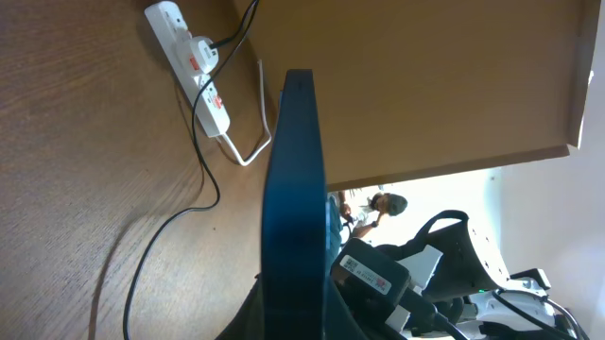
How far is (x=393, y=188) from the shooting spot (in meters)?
2.673

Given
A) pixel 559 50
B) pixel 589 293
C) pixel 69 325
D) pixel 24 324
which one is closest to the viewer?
pixel 24 324

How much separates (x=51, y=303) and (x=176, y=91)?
1.016 feet

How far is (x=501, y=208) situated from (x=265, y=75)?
258.5 cm

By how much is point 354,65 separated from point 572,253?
2.978 meters

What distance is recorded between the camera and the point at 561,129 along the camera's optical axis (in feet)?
2.688

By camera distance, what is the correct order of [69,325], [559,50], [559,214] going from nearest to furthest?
[69,325] → [559,50] → [559,214]

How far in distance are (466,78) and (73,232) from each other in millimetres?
862

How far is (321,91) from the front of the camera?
0.859m

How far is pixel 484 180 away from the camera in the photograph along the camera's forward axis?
100.47 inches

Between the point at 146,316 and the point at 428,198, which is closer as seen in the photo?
the point at 146,316

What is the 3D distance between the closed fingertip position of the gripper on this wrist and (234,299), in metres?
0.437

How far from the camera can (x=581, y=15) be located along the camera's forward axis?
683mm

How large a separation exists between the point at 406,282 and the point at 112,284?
0.267 m

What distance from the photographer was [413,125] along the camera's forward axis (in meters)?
0.874

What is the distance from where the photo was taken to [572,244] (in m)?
2.574

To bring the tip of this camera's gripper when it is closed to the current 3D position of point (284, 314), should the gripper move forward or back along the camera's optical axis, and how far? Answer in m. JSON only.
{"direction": "back", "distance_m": 0.039}

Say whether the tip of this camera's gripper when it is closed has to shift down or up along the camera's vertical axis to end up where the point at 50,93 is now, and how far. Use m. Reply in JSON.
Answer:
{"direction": "up", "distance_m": 0.102}

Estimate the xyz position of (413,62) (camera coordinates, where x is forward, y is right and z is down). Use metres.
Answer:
(0.784, 0.283, -0.277)

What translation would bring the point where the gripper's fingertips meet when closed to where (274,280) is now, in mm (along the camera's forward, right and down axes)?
(-40, -4, -14)

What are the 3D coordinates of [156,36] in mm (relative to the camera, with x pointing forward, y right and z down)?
(433, -208, -191)

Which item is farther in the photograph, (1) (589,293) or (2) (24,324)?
(1) (589,293)

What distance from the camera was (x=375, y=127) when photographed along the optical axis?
893mm

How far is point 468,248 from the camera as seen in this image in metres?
0.236

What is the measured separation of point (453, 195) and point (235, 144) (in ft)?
8.219

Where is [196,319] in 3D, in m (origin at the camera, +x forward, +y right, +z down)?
(0.388, -0.136, 0.190)
